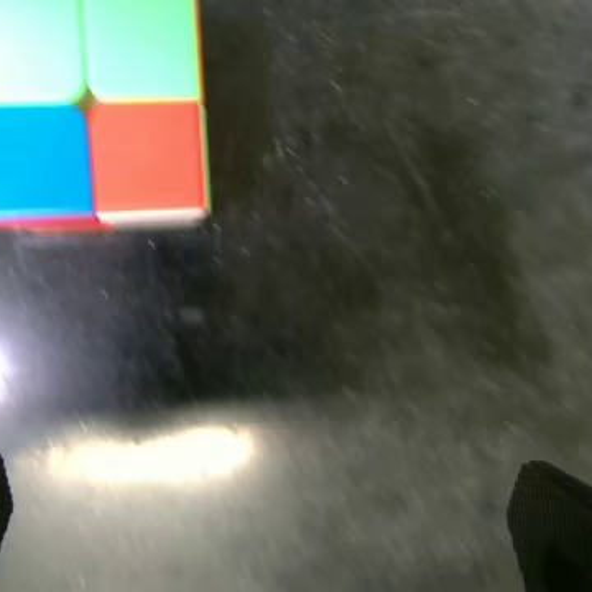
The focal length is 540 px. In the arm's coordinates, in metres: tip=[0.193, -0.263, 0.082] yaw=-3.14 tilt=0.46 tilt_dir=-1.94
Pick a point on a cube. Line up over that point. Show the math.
Cube: at (87, 114)
Where the gripper would land: (222, 377)
Offset right in the picture: about -0.036 m
Offset up in the picture: about 0.069 m
Picture right, in the arm's axes = (cos(yaw), sin(yaw)) = (cos(-3.14), sin(-3.14)) = (-1.000, -0.002)
Picture up, in the arm's axes = (-sin(yaw), cos(yaw)) = (0.002, -1.000)
Move = offset right * picture right + offset up * picture up = -0.036 * (-1.000, -0.002) + 0.069 * (0.002, -1.000) = (0.036, -0.069) m
Target = tip + move = (0.193, -0.263) + (0.036, -0.069) = (0.229, -0.332) m
Distance to move = sqrt(0.036^2 + (-0.069)^2) = 0.078 m
Lined up before moving (within 0.02 m)? 0.078 >= 0.02, so no
